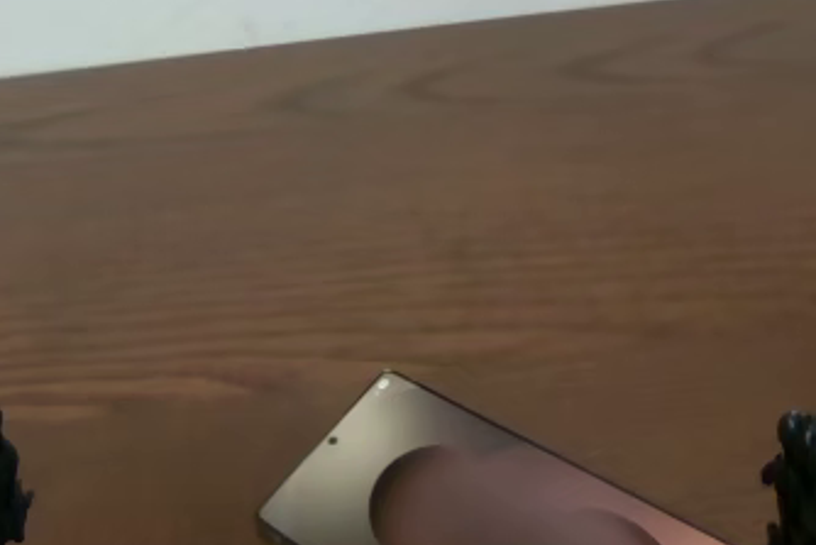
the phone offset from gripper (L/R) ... right 0.3 inches
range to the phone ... 10.3 inches
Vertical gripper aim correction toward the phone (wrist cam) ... down
